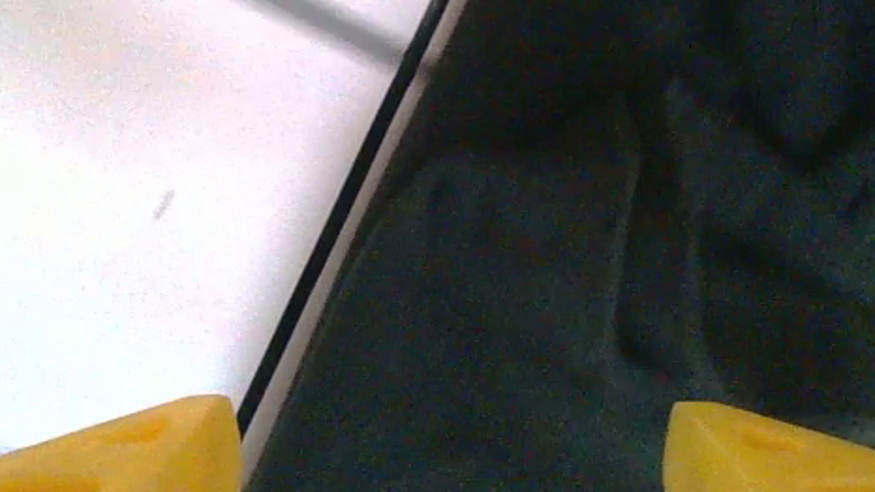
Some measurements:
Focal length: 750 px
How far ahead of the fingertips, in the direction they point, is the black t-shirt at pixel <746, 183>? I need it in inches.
I'd say 3.5 inches.
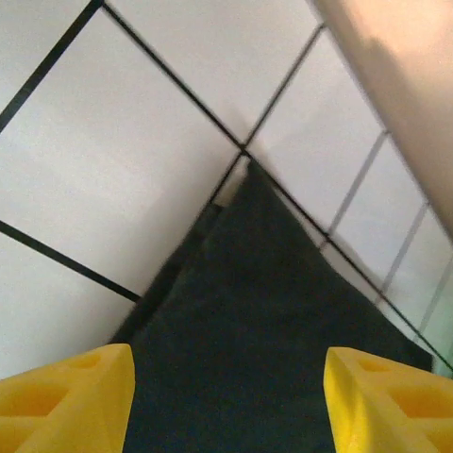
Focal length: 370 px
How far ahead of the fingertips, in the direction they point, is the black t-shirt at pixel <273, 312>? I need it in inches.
I'd say 4.4 inches.
